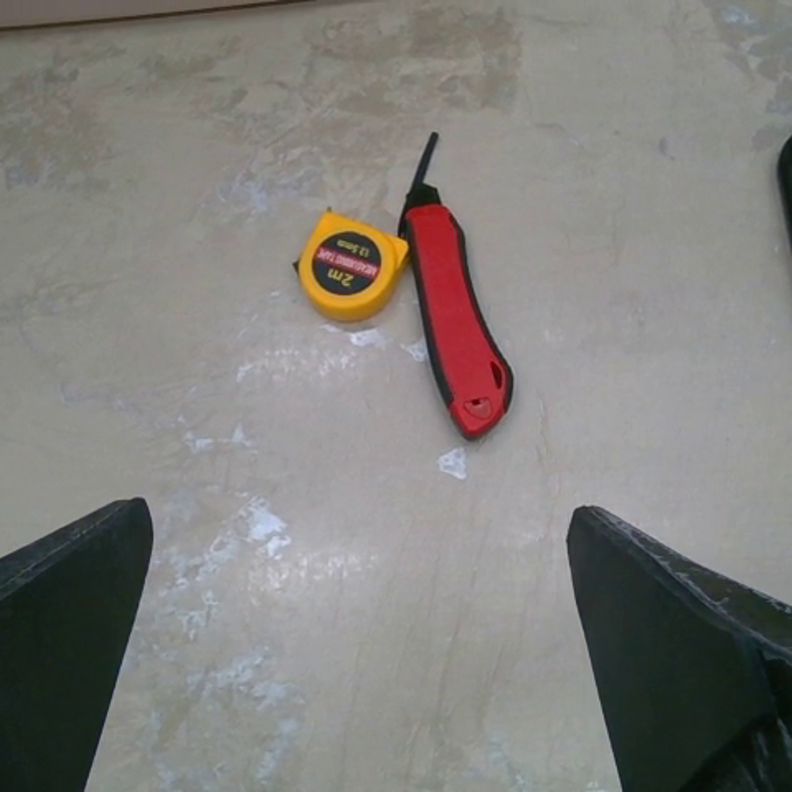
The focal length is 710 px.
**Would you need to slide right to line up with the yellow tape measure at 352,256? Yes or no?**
no

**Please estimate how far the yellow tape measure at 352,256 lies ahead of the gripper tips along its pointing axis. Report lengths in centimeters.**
25.4

